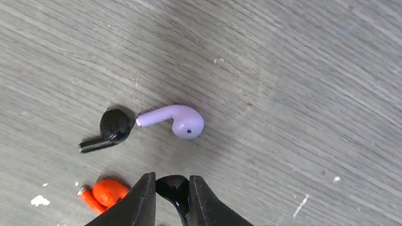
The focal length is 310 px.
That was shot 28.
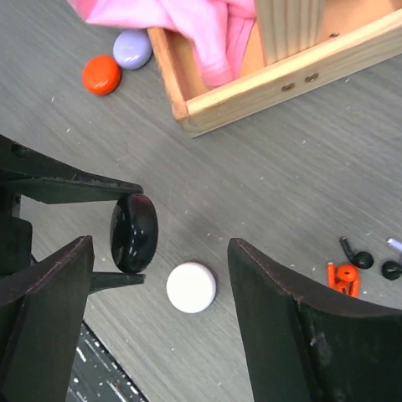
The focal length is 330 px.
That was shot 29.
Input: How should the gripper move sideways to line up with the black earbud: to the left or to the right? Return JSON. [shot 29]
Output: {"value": "right"}
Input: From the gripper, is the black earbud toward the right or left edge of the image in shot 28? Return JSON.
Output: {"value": "left"}
